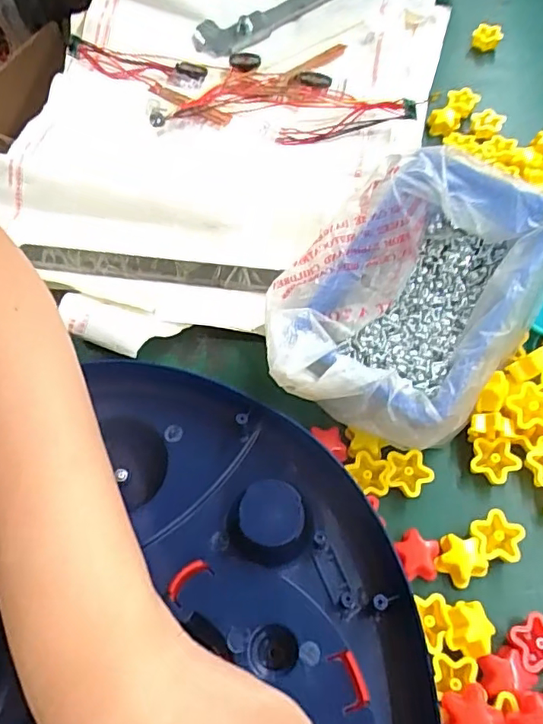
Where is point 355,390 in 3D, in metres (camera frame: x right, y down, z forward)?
(0.044, 0.015, 0.294)

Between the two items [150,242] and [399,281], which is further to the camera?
[150,242]

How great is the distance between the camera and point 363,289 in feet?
1.067

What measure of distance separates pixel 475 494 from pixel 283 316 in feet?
0.502

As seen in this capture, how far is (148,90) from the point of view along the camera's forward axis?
1.538ft

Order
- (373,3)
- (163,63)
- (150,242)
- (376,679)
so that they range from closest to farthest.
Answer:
(376,679) → (150,242) → (163,63) → (373,3)

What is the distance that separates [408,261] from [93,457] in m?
0.207

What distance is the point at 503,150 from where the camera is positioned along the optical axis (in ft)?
1.488

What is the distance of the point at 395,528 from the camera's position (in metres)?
0.314

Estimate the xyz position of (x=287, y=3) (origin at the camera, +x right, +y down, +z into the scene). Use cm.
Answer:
(1.6, -35.1, 54.4)

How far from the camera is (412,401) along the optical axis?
0.292m

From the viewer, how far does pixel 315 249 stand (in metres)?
0.323

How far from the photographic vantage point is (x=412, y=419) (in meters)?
0.289

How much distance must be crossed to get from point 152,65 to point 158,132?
2.80 inches

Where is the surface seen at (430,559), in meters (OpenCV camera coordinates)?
(0.083, 0.102, 0.288)

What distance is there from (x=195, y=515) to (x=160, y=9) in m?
0.476

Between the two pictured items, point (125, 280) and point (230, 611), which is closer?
point (230, 611)

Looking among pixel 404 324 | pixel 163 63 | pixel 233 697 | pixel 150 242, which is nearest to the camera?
pixel 233 697

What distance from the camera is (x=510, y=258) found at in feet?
1.024

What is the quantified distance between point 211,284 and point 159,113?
0.572 feet

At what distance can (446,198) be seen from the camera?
0.326 m

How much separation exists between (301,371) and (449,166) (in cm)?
15.8

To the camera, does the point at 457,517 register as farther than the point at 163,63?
No
